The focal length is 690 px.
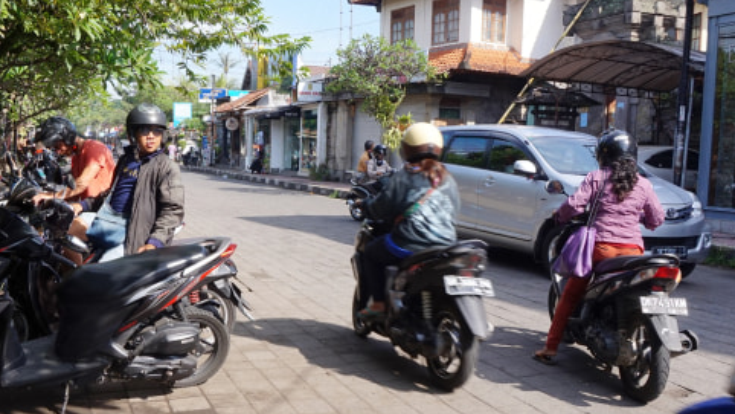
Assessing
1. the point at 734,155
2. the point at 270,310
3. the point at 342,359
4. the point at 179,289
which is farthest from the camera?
the point at 734,155

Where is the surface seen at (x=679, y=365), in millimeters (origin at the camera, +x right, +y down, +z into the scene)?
(2133, 1084, 4710)

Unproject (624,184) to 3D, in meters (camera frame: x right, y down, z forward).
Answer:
(1.63, -0.15, 4.34)

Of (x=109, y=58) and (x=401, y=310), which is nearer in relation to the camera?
(x=401, y=310)

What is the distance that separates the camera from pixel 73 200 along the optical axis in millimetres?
5564

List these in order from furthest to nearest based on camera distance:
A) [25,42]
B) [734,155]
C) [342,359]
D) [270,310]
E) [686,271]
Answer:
1. [734,155]
2. [25,42]
3. [686,271]
4. [270,310]
5. [342,359]

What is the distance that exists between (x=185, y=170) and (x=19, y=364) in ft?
122

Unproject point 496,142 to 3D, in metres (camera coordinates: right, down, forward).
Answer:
(1.59, -0.79, 8.47)

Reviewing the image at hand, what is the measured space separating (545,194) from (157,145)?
4786mm

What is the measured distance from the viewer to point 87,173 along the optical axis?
18.1ft

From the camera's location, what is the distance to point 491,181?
27.5 feet

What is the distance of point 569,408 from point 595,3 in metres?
18.3

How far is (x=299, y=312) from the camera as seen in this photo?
5980 millimetres

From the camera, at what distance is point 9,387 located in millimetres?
3420

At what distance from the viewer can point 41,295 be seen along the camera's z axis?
164 inches

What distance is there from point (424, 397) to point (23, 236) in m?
2.45

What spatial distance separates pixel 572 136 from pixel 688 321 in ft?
10.1

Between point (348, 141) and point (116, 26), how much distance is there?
18.8 meters

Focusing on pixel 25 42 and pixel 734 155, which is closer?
pixel 25 42

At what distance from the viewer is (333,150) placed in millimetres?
26898

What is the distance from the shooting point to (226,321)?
4.58 meters

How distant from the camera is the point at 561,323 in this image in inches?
179
